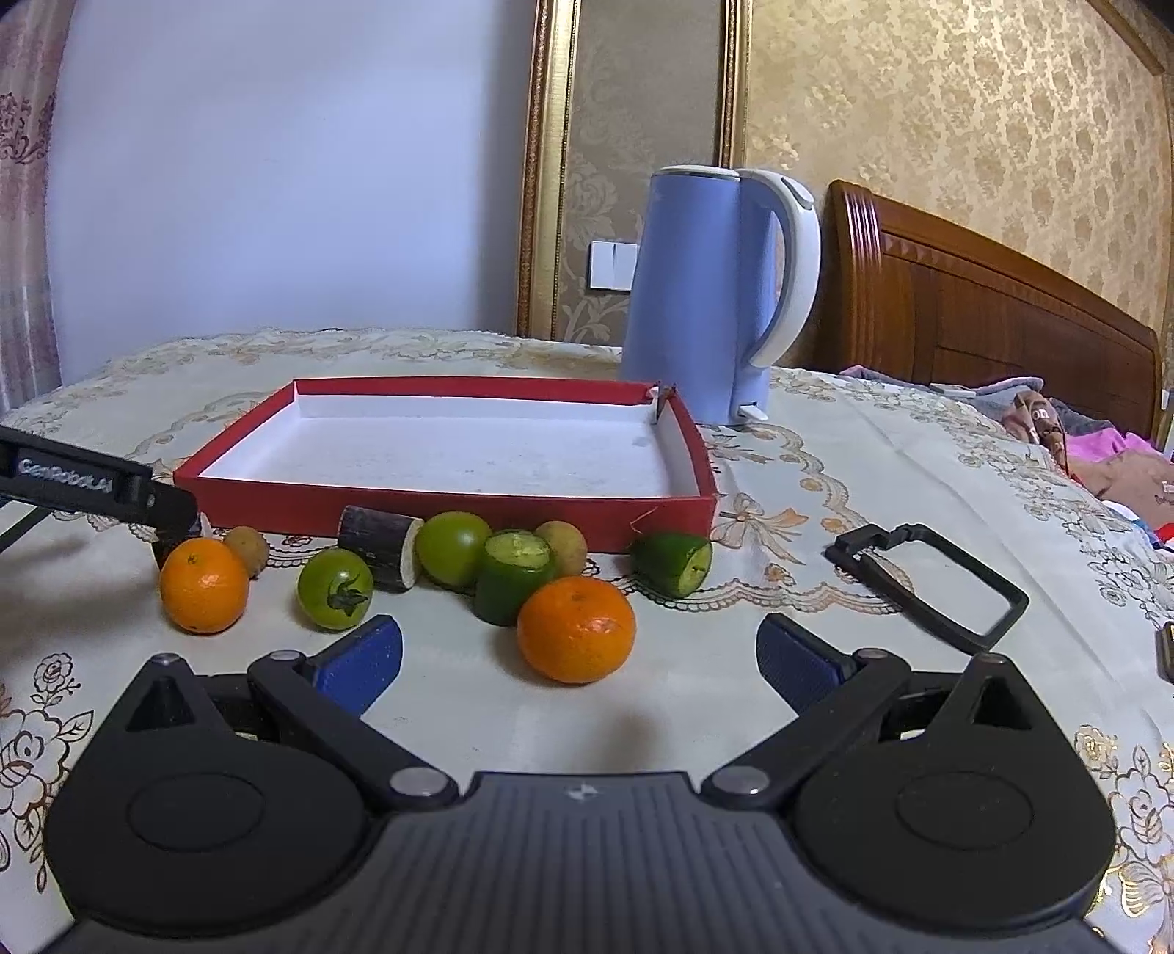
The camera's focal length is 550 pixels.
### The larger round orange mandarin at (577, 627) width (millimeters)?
~45 millimeters

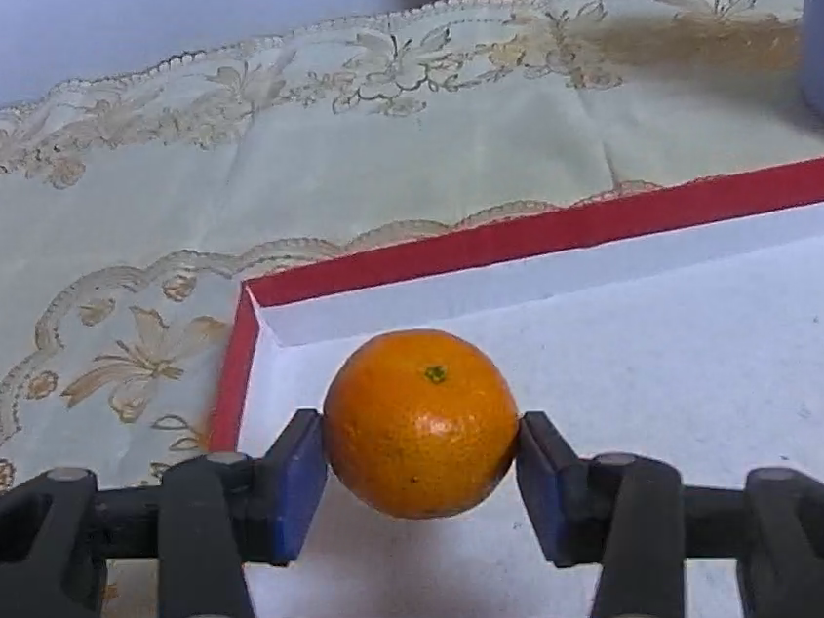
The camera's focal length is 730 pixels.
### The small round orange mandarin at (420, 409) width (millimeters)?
~38 millimeters

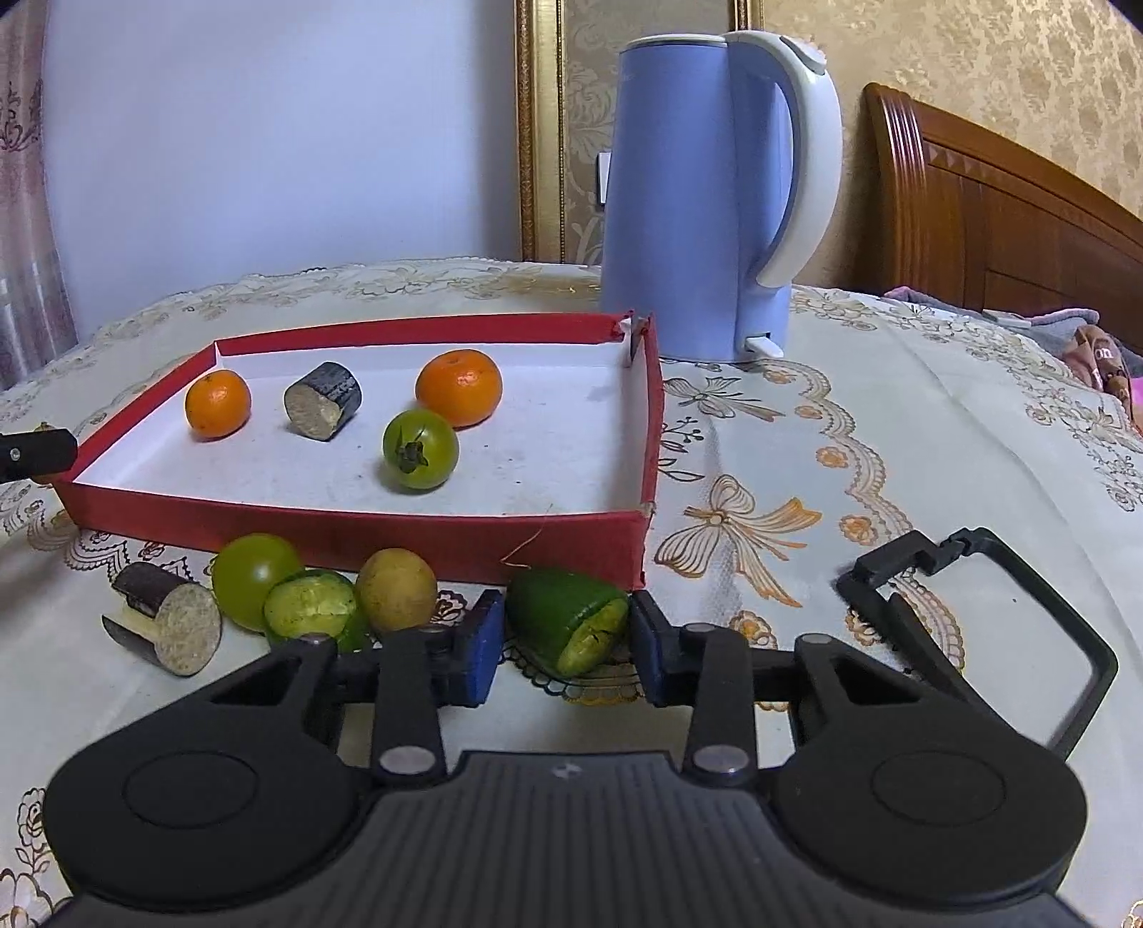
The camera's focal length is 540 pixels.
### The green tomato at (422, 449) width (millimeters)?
~31 millimeters

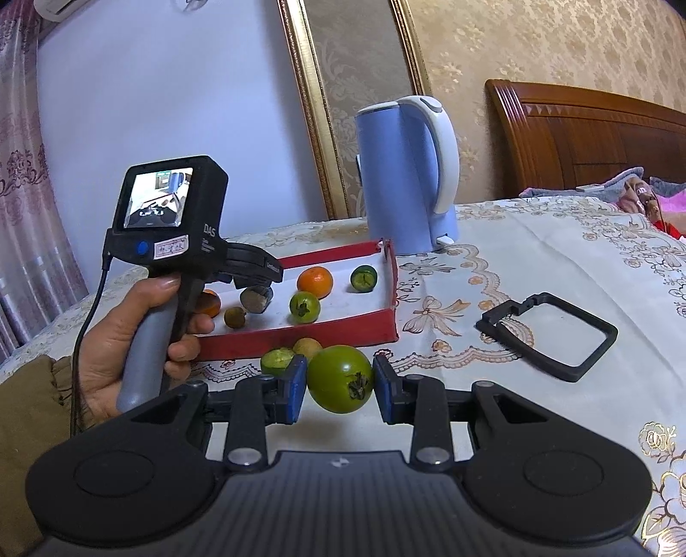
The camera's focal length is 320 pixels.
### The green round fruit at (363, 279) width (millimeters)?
~32 millimeters

